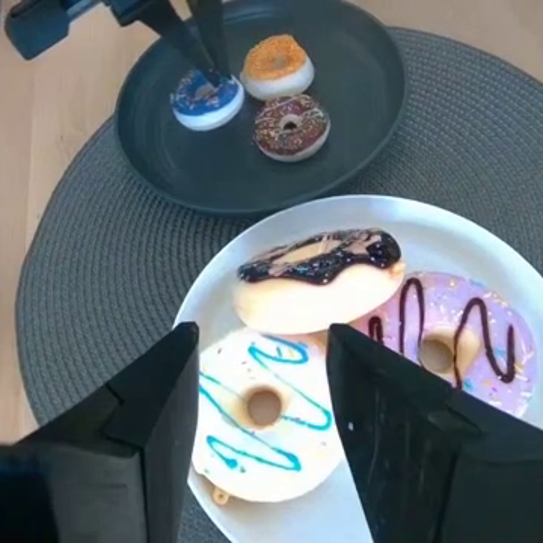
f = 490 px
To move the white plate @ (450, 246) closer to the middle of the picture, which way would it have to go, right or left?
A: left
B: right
A
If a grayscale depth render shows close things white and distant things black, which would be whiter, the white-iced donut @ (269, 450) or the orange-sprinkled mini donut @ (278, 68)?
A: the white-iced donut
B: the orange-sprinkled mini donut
A
